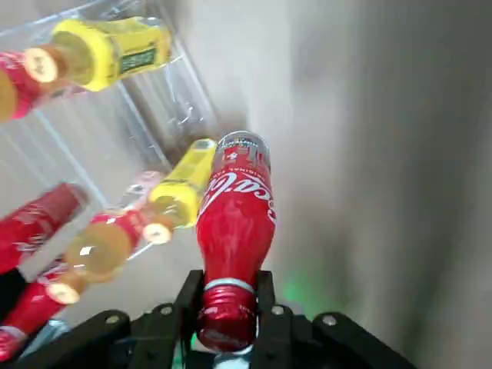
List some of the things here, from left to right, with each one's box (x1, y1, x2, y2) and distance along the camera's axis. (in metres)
clear plastic container: [0, 0, 214, 279], 0.554 m
yellow label bottle: [25, 17, 171, 91], 0.288 m
amber bottle with red label: [48, 171, 164, 304], 0.330 m
yellow label bottle: [143, 139, 217, 244], 0.357 m

